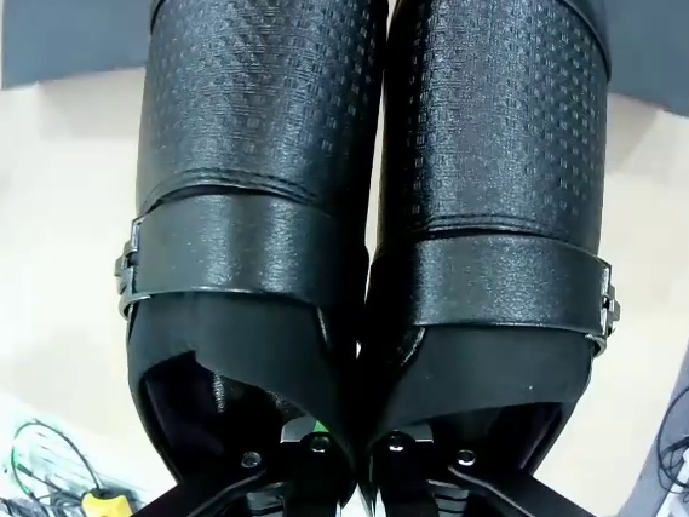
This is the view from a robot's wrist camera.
Looking at pixel <659, 87> and pixel <102, 449>, the camera sits closer to pixel <659, 87>.
Looking at pixel <110, 150> and pixel <653, 477>, the camera sits closer to pixel <110, 150>.
Looking at pixel <72, 68> and pixel <421, 10>, the camera sits closer to pixel <421, 10>.
